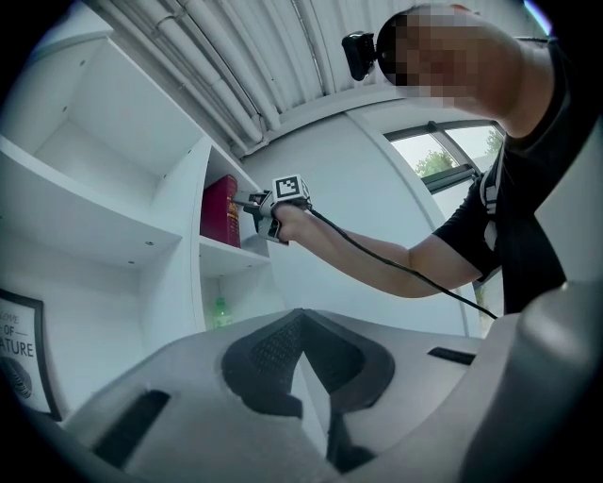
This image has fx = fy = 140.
Question: Checking: how far is the book @ (219, 208) from my camera right now?
Answer: About 383 mm from the camera.

Question: Find the distance between the point at (225, 208) and the camera.
Answer: It's about 375 mm away.

Question: Report the depth value at the point at (211, 317).
Answer: Roughly 389 mm.

Question: So how far is the book @ (219, 208) from the point at (257, 165)?
Answer: 946 mm or so.

Question: I'd like the distance from the camera to the point at (283, 249).
Answer: Looks like 835 mm.

Question: Is the point at (279, 268) nearer to the point the photo was taken from than the point at (257, 165)? Reply YES or NO.
Answer: YES

Question: The point at (385, 211) nearer to the lens than the point at (415, 144)? Reply YES or NO.
Answer: YES

